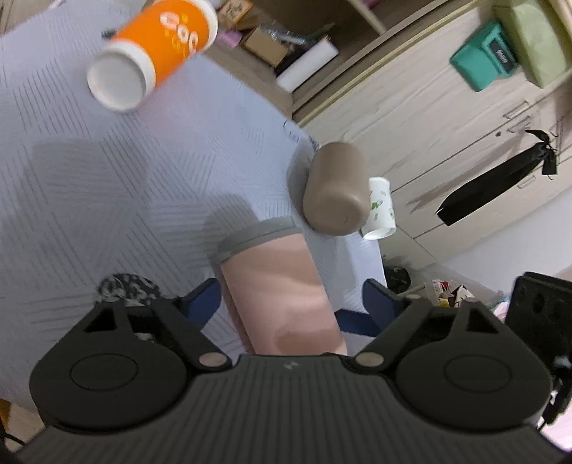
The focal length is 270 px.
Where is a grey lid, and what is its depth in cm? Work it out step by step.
Pixel: (277, 227)
Edge pixels: (217, 251), (294, 222)
Apparent size = √((294 − 217)² + (251 − 222)²) = 82 px
True size ≈ 5.1 cm
Distance from the camera = focal length × true size / apparent size = 270 × 5.1 / 82 = 16.8 cm
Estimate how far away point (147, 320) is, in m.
0.081
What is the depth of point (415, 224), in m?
0.973
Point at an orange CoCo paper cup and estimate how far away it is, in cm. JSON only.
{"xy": [171, 31], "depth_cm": 15.8}
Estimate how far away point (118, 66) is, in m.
0.136
